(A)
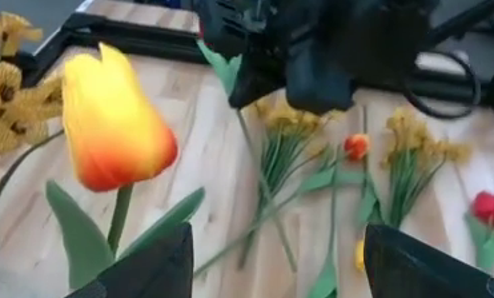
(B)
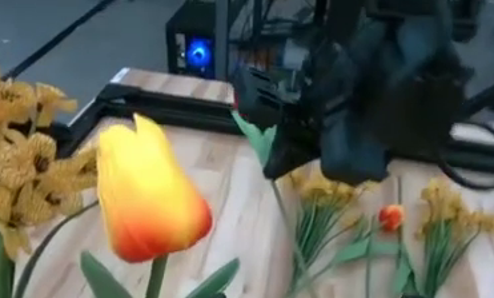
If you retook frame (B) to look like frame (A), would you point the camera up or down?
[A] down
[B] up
[A] down
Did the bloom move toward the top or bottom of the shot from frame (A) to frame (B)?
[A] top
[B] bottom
[B] bottom
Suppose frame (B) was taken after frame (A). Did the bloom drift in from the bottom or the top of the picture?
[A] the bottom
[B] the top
[B] the top
